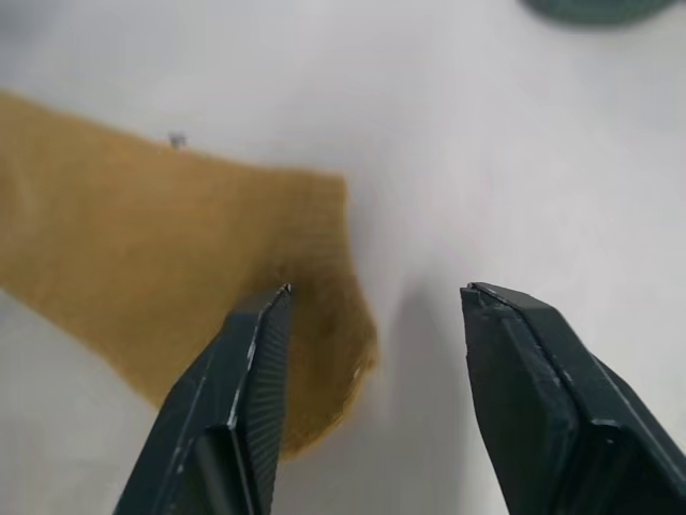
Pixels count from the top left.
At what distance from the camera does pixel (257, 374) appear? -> 6.8 cm
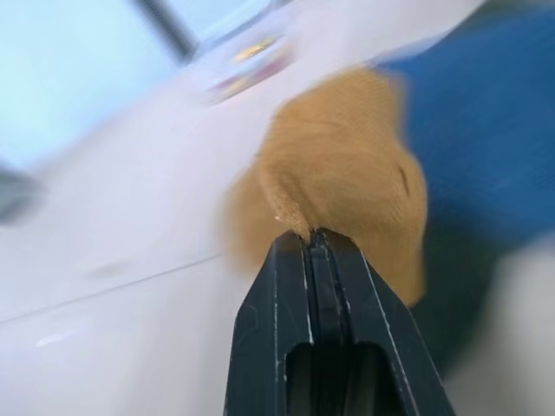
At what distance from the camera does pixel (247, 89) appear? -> 34.8 cm
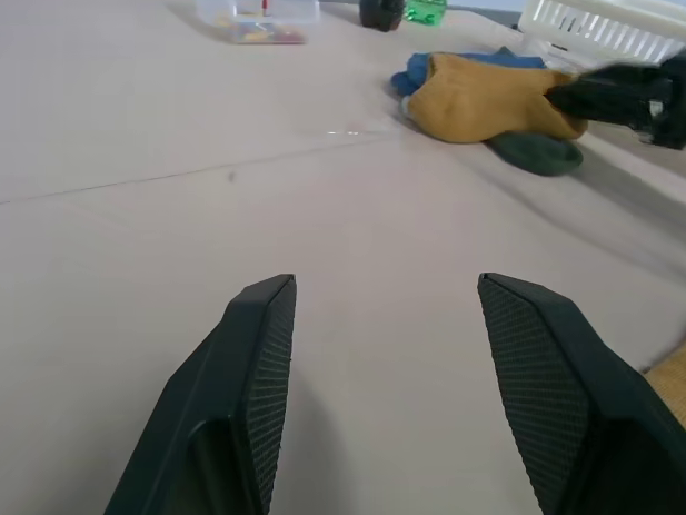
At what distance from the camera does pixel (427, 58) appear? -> 36.5 cm
